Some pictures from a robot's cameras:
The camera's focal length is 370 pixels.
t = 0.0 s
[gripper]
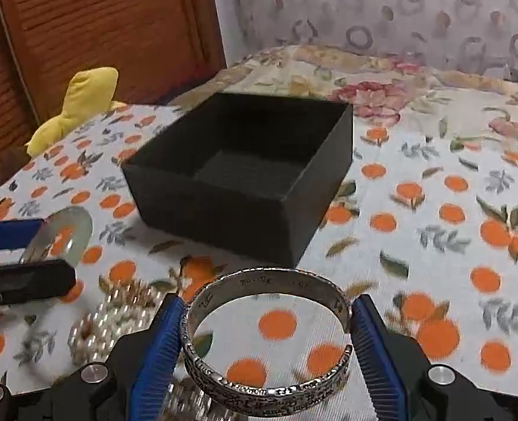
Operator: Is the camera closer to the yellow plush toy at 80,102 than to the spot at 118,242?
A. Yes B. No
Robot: B
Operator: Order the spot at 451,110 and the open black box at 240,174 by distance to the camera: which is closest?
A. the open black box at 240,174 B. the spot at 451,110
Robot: A
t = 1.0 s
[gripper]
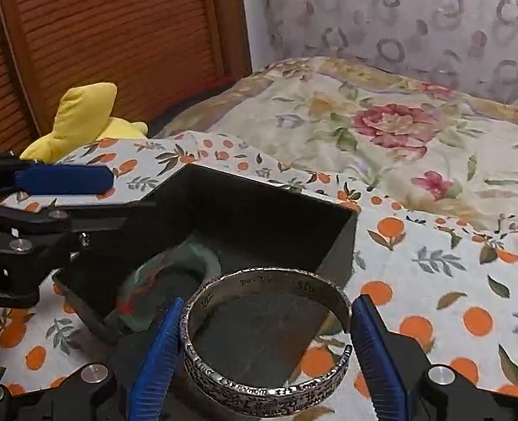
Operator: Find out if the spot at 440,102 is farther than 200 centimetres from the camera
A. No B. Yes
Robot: A
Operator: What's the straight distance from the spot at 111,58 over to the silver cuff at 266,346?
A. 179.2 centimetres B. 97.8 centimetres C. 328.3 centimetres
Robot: B
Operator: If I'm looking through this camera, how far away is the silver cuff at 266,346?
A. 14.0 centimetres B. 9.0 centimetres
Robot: A
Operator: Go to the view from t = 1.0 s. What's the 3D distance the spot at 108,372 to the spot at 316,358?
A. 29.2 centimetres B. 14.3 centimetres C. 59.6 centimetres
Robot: B
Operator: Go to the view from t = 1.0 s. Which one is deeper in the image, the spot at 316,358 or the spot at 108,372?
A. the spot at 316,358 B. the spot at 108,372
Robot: A
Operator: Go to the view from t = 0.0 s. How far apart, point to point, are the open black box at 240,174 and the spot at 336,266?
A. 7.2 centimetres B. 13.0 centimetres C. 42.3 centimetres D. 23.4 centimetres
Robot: B
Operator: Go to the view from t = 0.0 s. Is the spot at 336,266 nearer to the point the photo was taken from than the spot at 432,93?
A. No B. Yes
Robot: B
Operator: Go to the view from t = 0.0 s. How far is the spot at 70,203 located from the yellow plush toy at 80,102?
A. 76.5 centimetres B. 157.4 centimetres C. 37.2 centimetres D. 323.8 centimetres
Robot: C
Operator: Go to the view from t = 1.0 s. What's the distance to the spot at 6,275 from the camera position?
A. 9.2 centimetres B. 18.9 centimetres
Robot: A
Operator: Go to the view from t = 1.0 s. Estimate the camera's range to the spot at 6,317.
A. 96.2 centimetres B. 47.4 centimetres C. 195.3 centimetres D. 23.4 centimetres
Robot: D
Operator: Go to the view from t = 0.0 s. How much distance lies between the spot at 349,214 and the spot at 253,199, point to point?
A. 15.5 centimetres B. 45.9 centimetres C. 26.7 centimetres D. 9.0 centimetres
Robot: D
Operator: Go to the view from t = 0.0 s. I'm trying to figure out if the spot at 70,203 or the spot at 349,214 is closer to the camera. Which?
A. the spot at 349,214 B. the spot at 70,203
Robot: A
